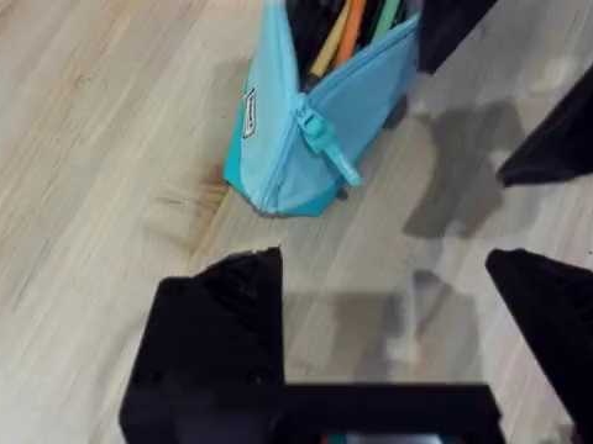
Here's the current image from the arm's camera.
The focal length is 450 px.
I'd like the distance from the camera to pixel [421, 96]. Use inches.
The depth is 14.0 inches.
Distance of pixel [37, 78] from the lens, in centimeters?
Estimated at 34.4 centimeters.
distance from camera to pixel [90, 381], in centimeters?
I'd estimate 29.7 centimeters.
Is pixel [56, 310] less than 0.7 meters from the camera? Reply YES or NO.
YES
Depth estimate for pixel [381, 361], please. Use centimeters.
I'd estimate 30.9 centimeters.
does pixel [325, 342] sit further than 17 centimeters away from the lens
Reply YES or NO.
YES
